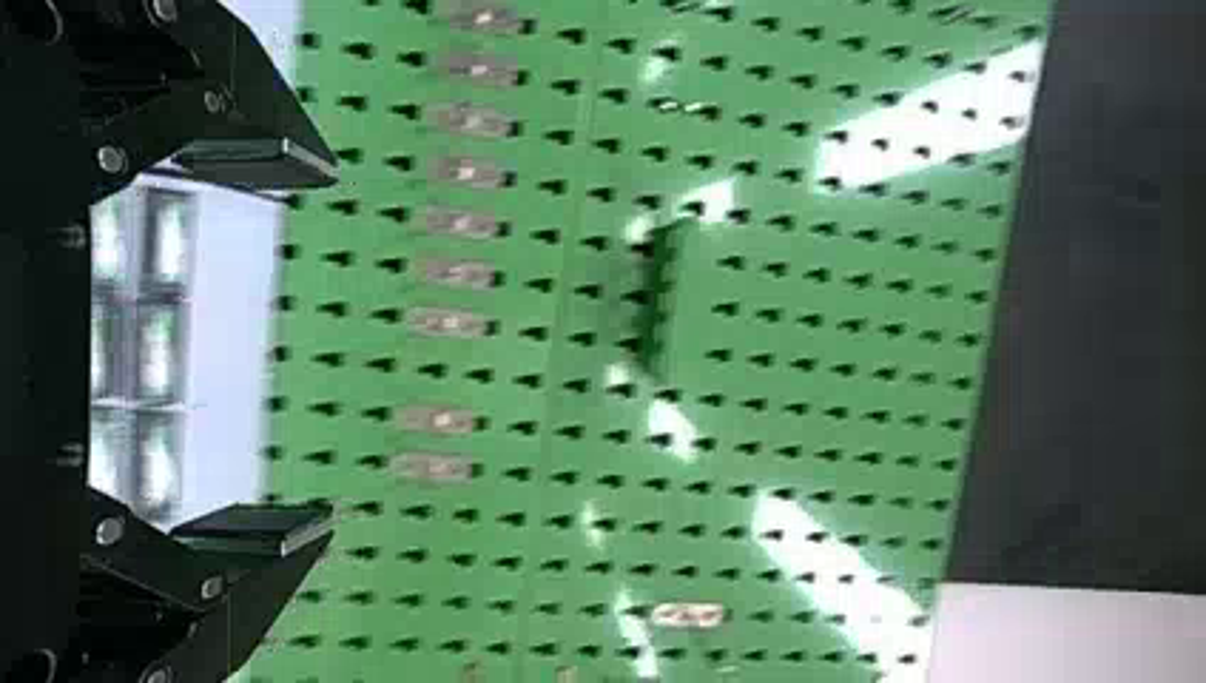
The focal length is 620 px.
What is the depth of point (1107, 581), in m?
0.843
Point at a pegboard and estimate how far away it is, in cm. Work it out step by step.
Location: (635, 303)
Edge pixels: (277, 341), (982, 341)
Span in the image = 982 - 277 = 705 px
True span ≈ 77.0 cm
Distance = focal length * true span / span in the image = 620 * 77.0 / 705 = 67.7 cm
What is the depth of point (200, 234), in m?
0.442
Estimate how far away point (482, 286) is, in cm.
62.0
